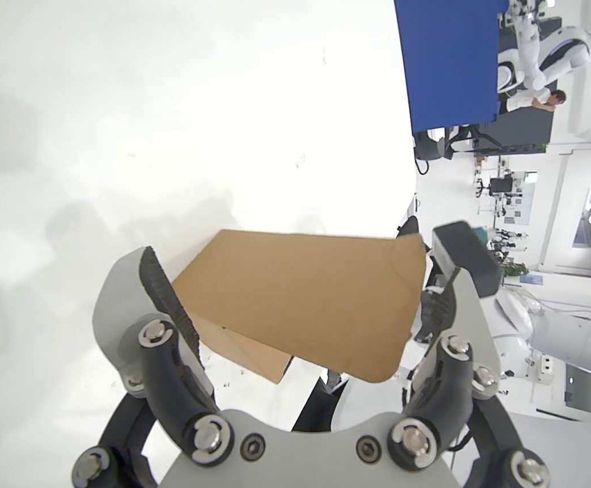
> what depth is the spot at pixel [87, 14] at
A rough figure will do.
Around 16cm.
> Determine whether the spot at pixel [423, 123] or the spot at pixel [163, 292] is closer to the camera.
The spot at pixel [163, 292].
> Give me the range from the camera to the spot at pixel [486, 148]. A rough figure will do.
Around 443cm.
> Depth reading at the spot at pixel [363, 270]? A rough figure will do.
Around 15cm.
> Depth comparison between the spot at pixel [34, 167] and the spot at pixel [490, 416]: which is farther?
The spot at pixel [34, 167].
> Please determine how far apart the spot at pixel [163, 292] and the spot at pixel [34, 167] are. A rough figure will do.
Around 13cm.
